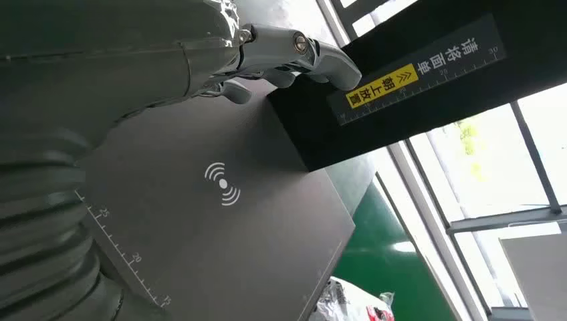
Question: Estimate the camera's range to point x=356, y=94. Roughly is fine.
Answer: Approx. 37 cm.

